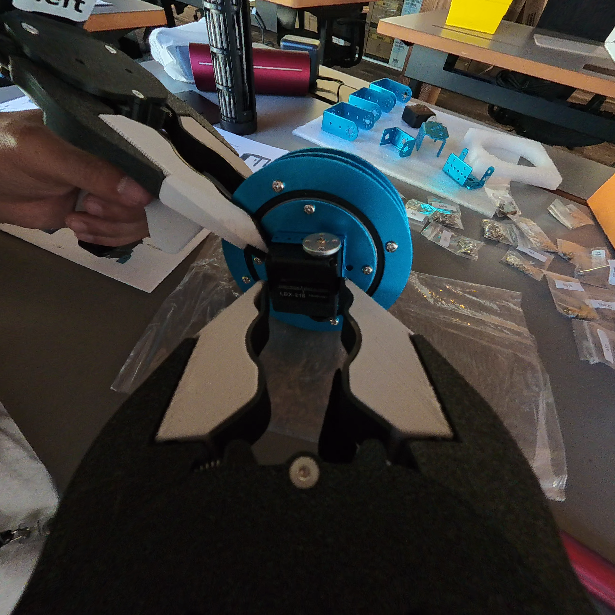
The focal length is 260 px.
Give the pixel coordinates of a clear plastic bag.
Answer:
(466, 332)

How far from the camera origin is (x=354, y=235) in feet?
0.478

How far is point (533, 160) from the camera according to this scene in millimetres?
406

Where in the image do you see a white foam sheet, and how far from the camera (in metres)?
(416, 166), 0.374 metres

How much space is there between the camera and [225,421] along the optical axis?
0.214ft

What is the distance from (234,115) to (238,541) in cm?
46.4

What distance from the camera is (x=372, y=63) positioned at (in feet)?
11.009

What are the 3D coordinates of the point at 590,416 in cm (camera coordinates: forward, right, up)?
(19.0, 20.9, -8.1)

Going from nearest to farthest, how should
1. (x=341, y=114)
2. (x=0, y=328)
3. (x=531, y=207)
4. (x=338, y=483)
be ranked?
(x=338, y=483), (x=0, y=328), (x=531, y=207), (x=341, y=114)

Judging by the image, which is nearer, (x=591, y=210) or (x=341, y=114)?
(x=591, y=210)

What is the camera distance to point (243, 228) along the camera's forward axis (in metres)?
0.145

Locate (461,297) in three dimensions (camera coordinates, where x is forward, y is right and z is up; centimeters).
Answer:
(24.6, 14.7, 1.0)

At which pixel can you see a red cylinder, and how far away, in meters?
[279,71], 0.450 meters

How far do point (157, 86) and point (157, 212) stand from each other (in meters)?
0.083

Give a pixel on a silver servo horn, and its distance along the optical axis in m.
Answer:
[321, 242], 0.134 m

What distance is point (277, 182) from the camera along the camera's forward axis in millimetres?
136

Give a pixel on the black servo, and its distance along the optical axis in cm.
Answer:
[304,282], 13.9 cm

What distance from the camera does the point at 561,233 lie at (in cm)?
31.8

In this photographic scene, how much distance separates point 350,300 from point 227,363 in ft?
0.196

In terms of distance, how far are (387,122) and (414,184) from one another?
0.186 m

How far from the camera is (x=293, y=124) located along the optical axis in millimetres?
427

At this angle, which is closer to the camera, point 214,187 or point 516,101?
point 214,187
